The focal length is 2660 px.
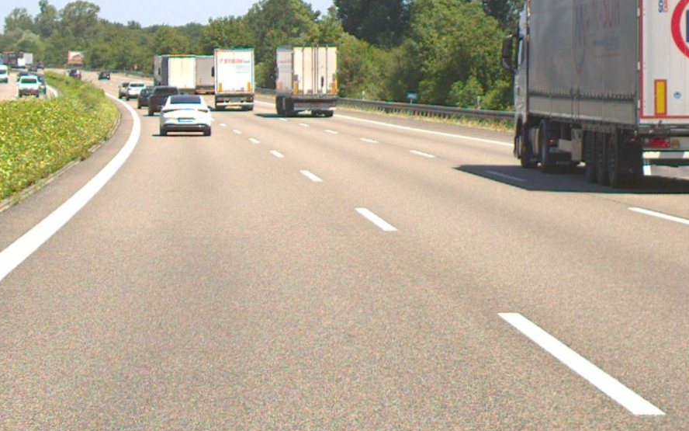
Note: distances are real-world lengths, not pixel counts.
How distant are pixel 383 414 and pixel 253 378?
184 centimetres

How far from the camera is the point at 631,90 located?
45194mm

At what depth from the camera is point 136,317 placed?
61.4 feet

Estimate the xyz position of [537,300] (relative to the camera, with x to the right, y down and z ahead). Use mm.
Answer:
(1458, 644, 20275)

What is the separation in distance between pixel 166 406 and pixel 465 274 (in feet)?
32.7

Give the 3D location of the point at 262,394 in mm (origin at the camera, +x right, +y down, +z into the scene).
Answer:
(-426, 925, 13854)

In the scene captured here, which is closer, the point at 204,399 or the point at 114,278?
the point at 204,399

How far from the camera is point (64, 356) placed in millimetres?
15836

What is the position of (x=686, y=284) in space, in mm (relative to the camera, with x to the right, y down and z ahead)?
(2799, 557, 21940)

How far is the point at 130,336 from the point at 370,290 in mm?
4697

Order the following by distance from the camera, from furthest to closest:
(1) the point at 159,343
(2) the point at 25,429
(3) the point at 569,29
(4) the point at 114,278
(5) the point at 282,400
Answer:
(3) the point at 569,29 > (4) the point at 114,278 > (1) the point at 159,343 > (5) the point at 282,400 > (2) the point at 25,429

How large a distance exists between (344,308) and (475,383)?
17.0 feet

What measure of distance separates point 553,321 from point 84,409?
18.7 ft

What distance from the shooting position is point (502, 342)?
55.1 feet

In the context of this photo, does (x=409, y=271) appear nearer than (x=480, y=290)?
No

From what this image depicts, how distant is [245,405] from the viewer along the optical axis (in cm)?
1343

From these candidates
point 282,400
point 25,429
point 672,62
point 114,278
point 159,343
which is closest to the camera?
point 25,429

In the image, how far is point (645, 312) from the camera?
1922 centimetres

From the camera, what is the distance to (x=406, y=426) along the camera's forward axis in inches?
494

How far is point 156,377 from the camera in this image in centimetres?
1462

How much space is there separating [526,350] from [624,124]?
3011 centimetres

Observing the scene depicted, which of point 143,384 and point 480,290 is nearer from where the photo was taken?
point 143,384

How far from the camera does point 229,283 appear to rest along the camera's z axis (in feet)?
71.7
